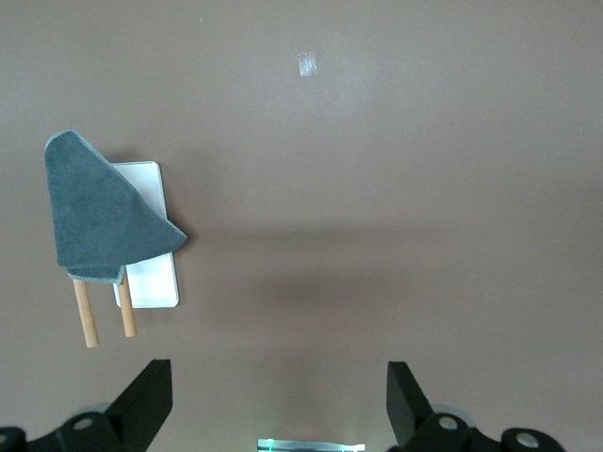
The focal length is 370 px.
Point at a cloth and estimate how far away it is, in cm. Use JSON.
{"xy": [107, 230], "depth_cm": 46.5}
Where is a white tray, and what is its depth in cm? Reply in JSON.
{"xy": [152, 278], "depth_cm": 59.9}
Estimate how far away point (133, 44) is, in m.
0.523
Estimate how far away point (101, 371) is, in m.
0.654
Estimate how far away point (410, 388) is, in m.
0.125
